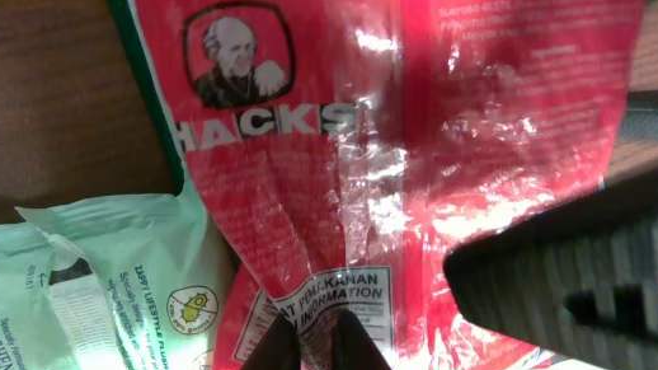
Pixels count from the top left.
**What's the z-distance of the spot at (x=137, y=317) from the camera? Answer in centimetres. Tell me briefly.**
Roughly 9 cm.

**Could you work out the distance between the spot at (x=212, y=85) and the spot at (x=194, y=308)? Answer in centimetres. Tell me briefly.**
It comes to 5 cm.

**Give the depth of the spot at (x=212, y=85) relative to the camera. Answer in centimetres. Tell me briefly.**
About 8 cm from the camera.

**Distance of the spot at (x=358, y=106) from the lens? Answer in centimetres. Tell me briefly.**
Maybe 9 cm.

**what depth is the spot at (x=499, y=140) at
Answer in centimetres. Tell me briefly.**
Approximately 10 cm.

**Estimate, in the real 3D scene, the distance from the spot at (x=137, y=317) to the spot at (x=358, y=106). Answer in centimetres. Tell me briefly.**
Estimated: 7 cm.

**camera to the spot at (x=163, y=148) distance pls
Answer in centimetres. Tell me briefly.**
Roughly 11 cm.

